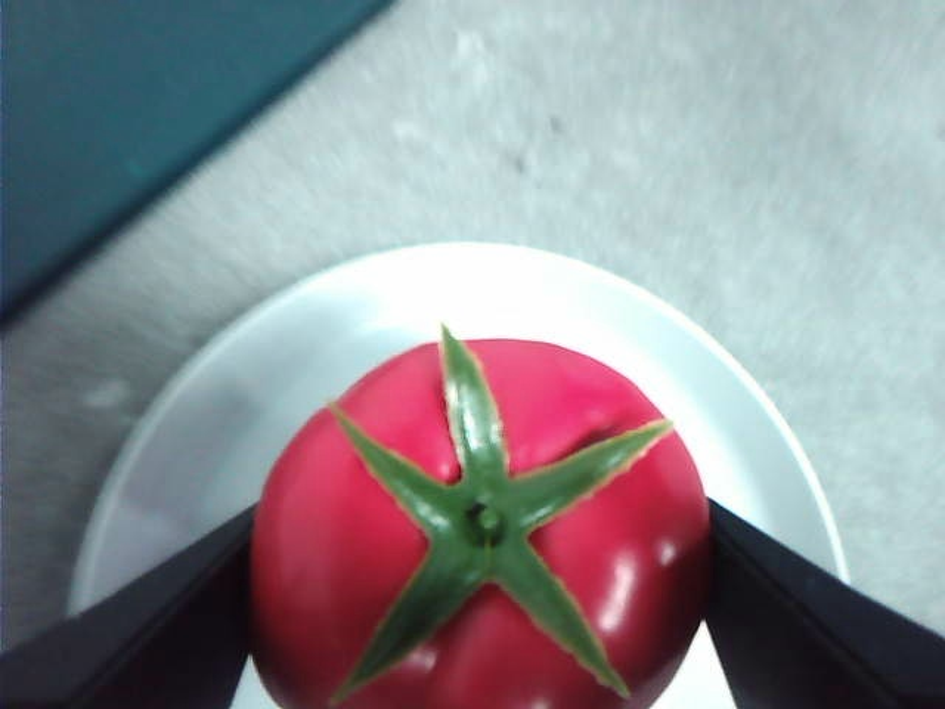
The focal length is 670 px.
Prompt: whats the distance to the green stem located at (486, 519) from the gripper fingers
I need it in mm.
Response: 24 millimeters.

